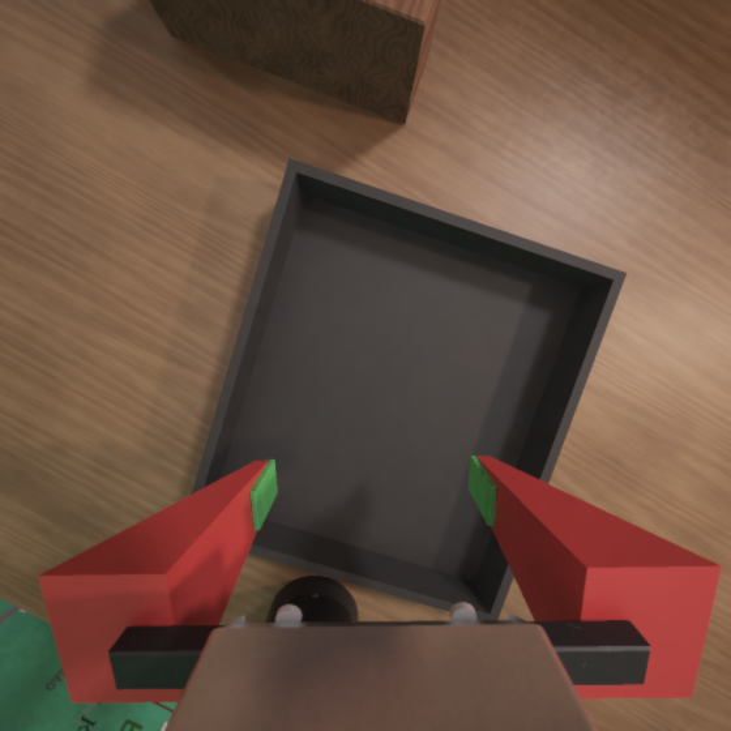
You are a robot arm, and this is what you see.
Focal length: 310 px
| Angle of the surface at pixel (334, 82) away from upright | 0° |
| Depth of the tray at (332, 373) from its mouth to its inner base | 2.4cm |
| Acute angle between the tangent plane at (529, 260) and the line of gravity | 0° |
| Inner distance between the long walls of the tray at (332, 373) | 17.3cm |
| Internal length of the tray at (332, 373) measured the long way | 19.6cm |
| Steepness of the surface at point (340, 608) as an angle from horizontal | 89° |
